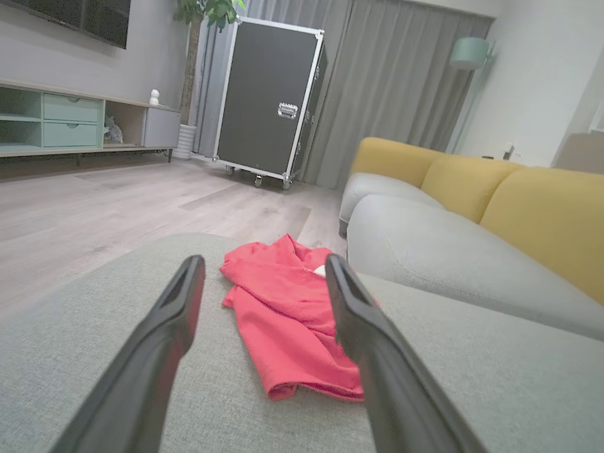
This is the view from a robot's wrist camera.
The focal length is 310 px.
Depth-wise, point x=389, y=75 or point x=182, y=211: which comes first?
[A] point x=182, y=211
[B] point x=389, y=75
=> A
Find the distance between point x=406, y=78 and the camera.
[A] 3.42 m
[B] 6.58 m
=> A
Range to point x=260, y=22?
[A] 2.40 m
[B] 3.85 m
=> A
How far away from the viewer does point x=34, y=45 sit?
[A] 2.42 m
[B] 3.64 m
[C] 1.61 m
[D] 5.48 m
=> C
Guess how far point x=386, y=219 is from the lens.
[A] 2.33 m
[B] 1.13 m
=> B
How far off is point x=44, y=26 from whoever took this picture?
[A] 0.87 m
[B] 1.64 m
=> B
